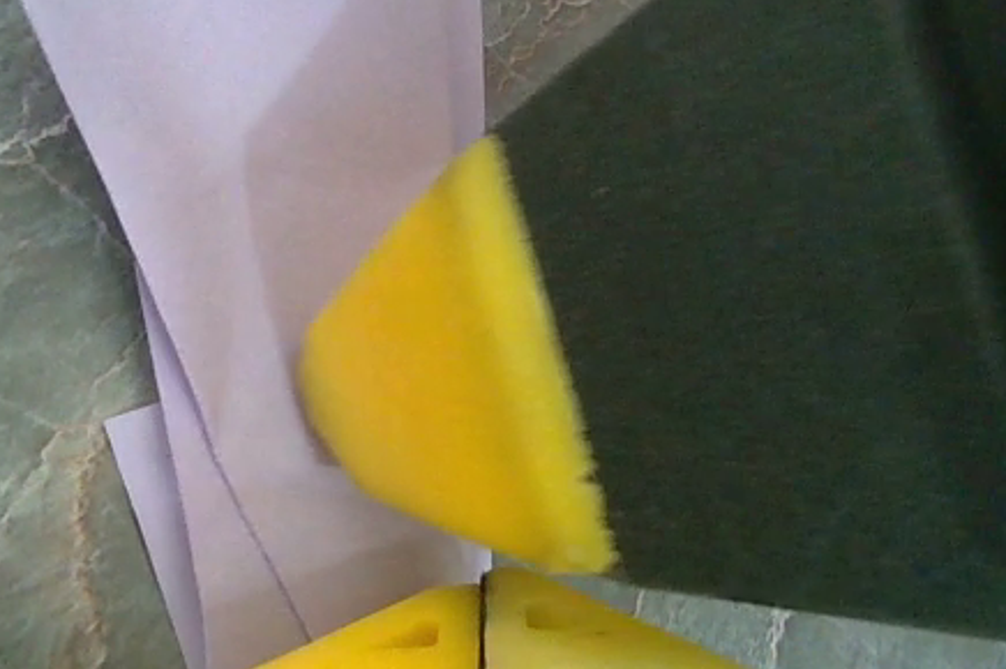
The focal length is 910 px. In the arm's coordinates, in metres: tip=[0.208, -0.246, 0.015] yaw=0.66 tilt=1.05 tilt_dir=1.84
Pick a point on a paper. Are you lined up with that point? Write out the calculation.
Paper: pixel (254, 31)
Going straight down, the gripper lands at: (498, 624)
Gap right in the picture ≈ -0.033 m
Gap up in the picture ≈ 0.067 m
Picture right, in the arm's axes = (cos(yaw), sin(yaw)) = (cos(0.66), sin(0.66)) = (0.790, 0.613)
Picture up, in the arm's axes = (-sin(yaw), cos(yaw)) = (-0.613, 0.790)
Move = gap right * picture right + gap up * picture up = -0.033 * (0.790, 0.613) + 0.067 * (-0.613, 0.790) = (-0.067, 0.033) m
New position = tip + move = (0.208, -0.246) + (-0.067, 0.033) = (0.141, -0.213) m
Distance to move = sqrt((-0.067)^2 + 0.033^2) = 0.075 m
Lined up (within 0.02 m)? 0.075 >= 0.02, so no
